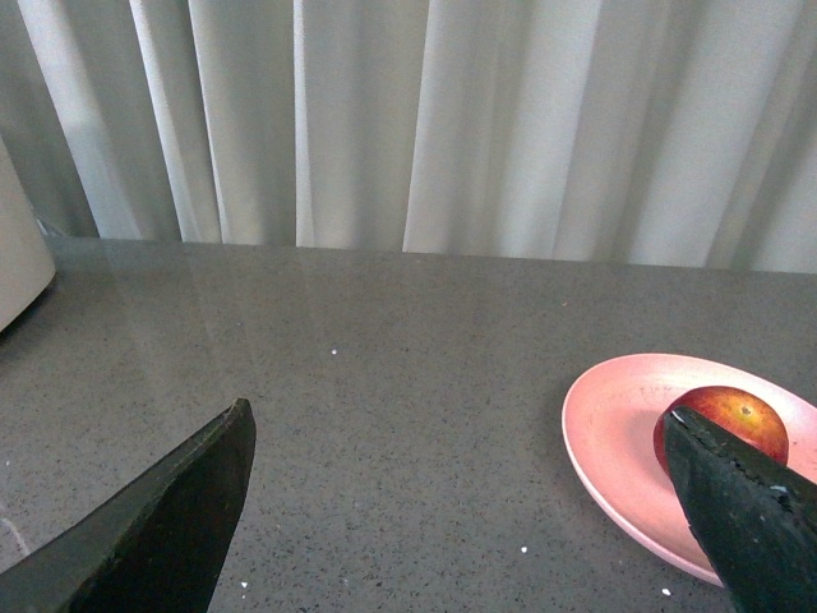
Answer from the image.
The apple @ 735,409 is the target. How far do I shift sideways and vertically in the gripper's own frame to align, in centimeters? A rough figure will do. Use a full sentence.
To center the apple @ 735,409 on the tool axis, the gripper moves 21 cm right and 16 cm down.
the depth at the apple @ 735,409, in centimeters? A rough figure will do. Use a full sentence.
The apple @ 735,409 has a depth from the camera of 34 cm.
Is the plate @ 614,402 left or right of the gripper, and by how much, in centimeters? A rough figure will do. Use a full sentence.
The sideways correction needed to align the end effector with the plate @ 614,402 is 18 cm right.
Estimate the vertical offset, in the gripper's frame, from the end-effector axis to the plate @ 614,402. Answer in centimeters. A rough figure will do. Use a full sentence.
The gripper's vertical error to the plate @ 614,402, expressed in its own frame, is 22 cm down.
